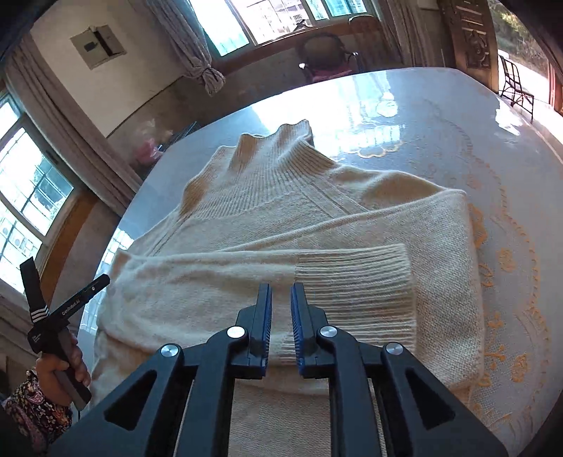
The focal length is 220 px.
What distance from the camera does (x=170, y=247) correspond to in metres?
0.280

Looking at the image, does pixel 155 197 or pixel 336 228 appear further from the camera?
pixel 155 197

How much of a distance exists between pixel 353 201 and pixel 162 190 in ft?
1.398

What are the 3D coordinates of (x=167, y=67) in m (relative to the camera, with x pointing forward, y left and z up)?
(1.761, 1.359, 2.057)

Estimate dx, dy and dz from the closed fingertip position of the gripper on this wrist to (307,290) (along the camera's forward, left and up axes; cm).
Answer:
(2.8, -2.1, -0.5)

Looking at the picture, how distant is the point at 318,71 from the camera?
172.8 cm

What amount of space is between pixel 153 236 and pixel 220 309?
225 mm

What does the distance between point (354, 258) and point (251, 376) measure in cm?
11.8

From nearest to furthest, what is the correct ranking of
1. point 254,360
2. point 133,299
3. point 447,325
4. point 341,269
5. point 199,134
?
point 254,360 < point 447,325 < point 341,269 < point 133,299 < point 199,134

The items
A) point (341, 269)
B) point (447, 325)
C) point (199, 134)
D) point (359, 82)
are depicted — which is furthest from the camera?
point (199, 134)

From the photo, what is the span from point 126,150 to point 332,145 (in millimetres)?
2095

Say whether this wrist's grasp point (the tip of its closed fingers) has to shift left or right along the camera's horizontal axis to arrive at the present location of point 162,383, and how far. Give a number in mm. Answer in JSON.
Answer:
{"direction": "left", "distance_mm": 38}

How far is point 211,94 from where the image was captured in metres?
1.994

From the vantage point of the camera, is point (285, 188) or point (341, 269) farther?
point (285, 188)

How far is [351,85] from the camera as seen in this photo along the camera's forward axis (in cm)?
36.8

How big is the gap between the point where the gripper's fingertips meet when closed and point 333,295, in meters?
0.043

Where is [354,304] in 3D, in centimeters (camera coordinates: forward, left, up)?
(13.8, -5.3, -4.8)

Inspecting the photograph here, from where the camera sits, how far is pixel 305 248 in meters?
0.182

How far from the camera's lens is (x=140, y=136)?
4.828ft

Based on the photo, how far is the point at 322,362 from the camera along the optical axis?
6.6 cm

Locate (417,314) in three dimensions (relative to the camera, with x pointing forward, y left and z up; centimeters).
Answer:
(11.5, -9.3, -5.3)

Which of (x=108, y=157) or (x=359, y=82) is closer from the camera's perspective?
(x=359, y=82)

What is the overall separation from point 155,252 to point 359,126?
0.359 metres

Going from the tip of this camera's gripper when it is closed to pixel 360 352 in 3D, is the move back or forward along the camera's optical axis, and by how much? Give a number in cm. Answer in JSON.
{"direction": "back", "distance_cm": 6.4}

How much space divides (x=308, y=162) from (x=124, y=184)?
70.16 inches

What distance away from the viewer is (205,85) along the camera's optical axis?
1918 millimetres

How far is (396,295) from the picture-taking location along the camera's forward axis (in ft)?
0.416
